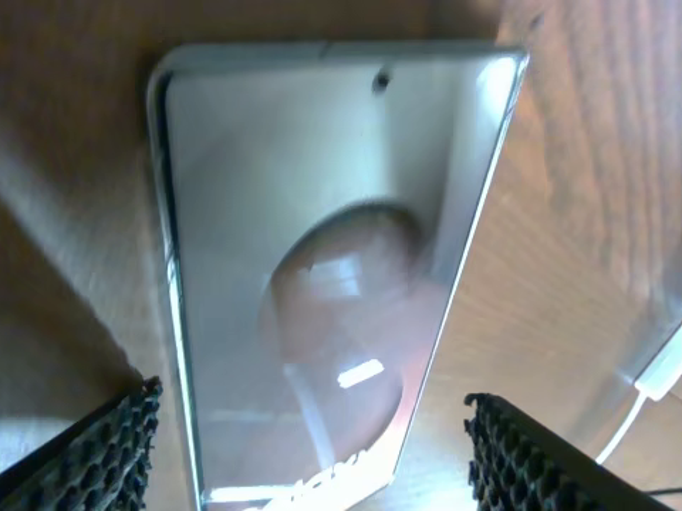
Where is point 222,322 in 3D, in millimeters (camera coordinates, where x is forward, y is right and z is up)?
(85, -22, -13)

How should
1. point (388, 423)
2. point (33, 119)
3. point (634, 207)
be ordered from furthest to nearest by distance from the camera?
point (634, 207)
point (388, 423)
point (33, 119)

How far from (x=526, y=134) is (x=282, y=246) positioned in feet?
0.286

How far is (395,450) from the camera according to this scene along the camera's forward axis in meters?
0.167

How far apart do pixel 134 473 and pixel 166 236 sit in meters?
0.048

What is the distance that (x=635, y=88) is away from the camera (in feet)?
0.530

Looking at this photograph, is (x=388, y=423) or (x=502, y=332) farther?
(x=502, y=332)

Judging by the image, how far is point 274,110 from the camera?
69mm

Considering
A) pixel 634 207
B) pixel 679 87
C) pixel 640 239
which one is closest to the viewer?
pixel 679 87

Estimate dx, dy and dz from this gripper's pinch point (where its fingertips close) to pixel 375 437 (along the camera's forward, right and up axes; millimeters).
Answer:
(56, 17, -26)

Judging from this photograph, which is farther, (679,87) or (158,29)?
(679,87)

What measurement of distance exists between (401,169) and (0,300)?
2.83 inches

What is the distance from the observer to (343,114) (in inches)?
2.99

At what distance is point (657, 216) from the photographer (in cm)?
25.7

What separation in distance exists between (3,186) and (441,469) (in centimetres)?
25.1

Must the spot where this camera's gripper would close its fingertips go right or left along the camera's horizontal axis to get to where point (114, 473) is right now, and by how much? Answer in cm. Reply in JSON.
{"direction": "left", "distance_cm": 3.4}

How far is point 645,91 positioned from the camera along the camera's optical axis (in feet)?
0.550

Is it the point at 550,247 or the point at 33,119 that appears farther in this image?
the point at 550,247

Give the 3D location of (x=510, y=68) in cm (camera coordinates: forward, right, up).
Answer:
(9.5, 3.4, 3.8)

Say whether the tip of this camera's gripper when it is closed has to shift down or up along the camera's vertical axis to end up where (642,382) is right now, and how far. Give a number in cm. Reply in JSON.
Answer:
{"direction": "down", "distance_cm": 11.2}

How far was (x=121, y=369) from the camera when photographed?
0.087 metres

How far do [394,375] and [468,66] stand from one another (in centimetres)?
8.6

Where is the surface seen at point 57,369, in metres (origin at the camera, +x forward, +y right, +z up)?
(0.079, -0.050, -0.020)

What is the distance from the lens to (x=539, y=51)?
11.8 centimetres

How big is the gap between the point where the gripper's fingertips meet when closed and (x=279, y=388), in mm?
15

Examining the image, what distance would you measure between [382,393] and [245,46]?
0.103m

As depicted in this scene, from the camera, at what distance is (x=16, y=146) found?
5.9cm
